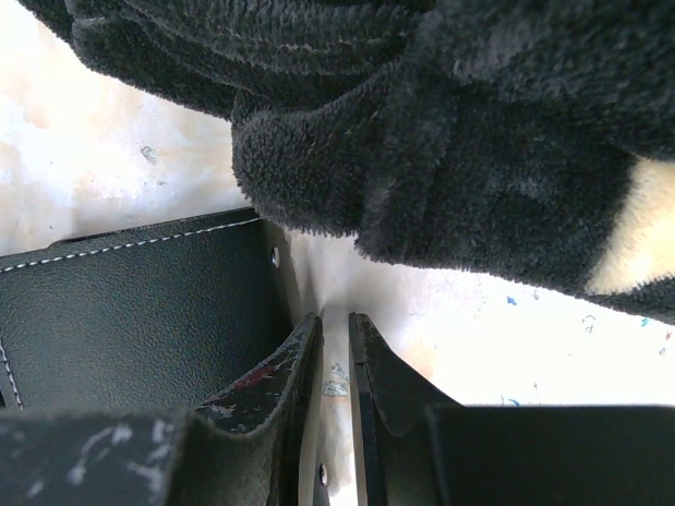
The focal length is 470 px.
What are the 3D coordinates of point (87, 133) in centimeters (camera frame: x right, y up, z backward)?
(-7.8, 3.7, -14.9)

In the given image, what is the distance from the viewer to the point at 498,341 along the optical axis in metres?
0.150

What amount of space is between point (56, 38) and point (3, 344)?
3.61 inches

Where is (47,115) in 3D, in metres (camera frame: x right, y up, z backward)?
(-0.091, 0.043, -0.149)

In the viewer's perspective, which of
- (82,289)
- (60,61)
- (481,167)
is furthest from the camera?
(60,61)

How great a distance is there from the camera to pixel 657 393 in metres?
0.149

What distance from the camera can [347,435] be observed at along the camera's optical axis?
15.9cm

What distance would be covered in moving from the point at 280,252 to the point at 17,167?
0.089 metres

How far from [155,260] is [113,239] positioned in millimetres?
12

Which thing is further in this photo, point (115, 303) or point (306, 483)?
point (115, 303)

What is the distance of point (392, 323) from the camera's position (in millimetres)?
151

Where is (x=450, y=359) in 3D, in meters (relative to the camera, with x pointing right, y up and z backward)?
(0.037, -0.035, -0.152)

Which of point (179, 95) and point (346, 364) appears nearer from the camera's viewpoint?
point (179, 95)

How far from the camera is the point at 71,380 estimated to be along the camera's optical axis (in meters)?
0.129

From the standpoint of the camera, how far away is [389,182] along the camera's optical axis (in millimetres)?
81

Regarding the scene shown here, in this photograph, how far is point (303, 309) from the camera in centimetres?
15.3

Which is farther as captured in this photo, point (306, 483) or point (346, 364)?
point (346, 364)

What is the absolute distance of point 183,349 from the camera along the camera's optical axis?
0.431ft

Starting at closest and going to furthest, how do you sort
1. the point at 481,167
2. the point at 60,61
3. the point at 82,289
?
the point at 481,167 < the point at 82,289 < the point at 60,61

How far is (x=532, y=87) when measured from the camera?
0.063 metres

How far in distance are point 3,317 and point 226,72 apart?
0.286 ft

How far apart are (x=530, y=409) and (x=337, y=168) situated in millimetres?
60

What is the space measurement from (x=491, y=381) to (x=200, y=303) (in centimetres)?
9.5
